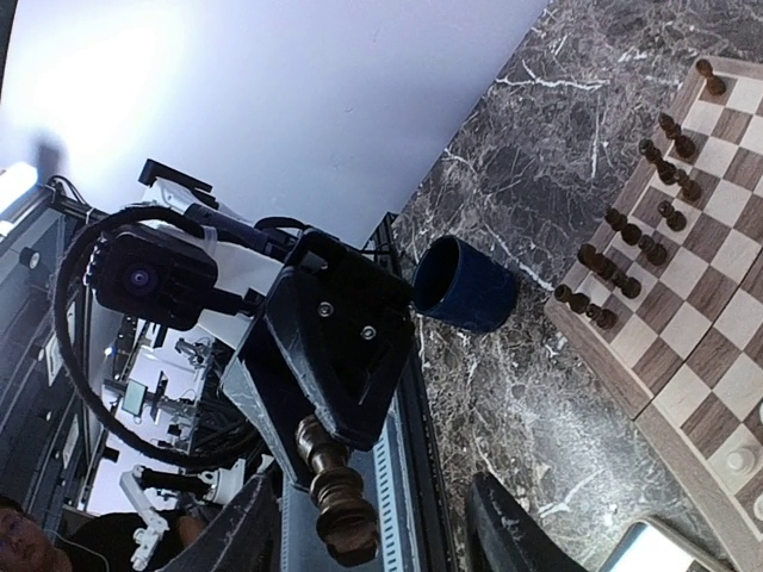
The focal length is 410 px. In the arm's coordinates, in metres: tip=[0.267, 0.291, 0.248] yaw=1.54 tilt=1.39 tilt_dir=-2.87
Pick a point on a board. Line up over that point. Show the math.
Board: pixel (680, 360)
Spot straight below the gripper: (371, 494)
Gap right in the picture: about 0.036 m
Gap up in the picture: about 0.085 m
Picture right, in the arm's axes = (cos(yaw), sin(yaw)) = (cos(1.54), sin(1.54)) = (0.031, 1.000)
Picture up, in the arm's axes = (-sin(yaw), cos(yaw)) = (-1.000, 0.031)
Move = gap right * picture right + gap up * picture up = 0.036 * (0.031, 1.000) + 0.085 * (-1.000, 0.031) = (-0.084, 0.039) m
Target = tip + move = (0.267, 0.291) + (-0.084, 0.039) = (0.183, 0.330) m
Distance to move = sqrt((-0.084)^2 + 0.039^2) = 0.093 m
Already lined up (within 0.02 m)? 0.093 >= 0.02, so no
